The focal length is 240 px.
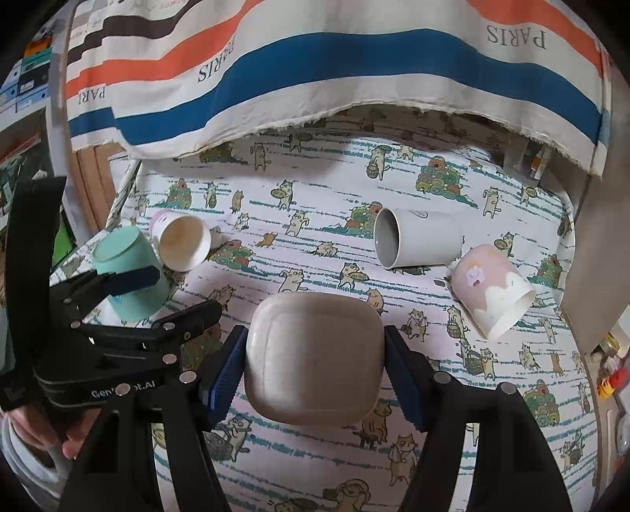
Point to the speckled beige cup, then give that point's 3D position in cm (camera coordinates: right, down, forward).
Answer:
[315, 358], at (0.0, 3.9, 9.5)

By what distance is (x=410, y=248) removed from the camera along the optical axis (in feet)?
0.916

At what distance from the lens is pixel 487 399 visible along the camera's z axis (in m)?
0.061

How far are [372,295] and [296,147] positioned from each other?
25.4 centimetres

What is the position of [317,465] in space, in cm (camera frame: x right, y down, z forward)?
(0.1, 15.1, 13.7)

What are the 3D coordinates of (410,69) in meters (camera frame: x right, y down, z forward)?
(0.114, -0.236, 0.202)

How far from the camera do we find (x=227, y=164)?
397 millimetres

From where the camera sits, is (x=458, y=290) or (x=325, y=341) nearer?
(x=325, y=341)

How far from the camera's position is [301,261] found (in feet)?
1.092

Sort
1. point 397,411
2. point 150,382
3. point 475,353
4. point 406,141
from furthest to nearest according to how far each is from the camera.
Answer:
point 406,141, point 475,353, point 397,411, point 150,382

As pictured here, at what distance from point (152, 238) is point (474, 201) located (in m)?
0.483

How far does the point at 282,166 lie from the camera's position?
377 millimetres

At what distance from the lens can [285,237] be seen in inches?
14.91

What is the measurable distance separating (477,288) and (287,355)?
0.750 ft

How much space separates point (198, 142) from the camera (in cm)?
30.7

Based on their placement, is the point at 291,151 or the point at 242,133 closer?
the point at 242,133

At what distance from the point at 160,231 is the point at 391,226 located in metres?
0.320

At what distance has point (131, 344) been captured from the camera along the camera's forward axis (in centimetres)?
9.3
